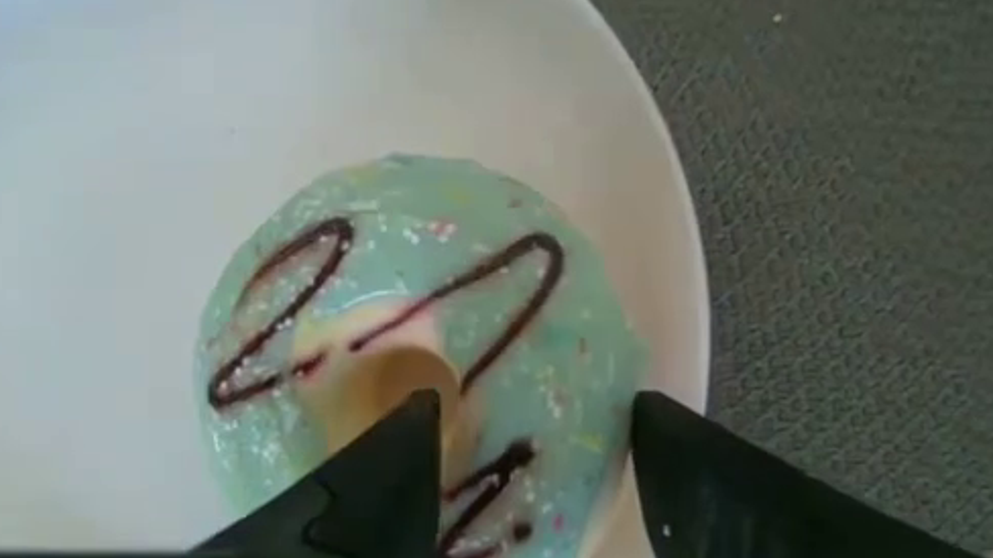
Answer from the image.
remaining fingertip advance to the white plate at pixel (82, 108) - 5 cm.
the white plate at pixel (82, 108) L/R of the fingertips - Left.
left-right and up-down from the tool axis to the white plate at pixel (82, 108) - Left: 10 cm / up: 5 cm.
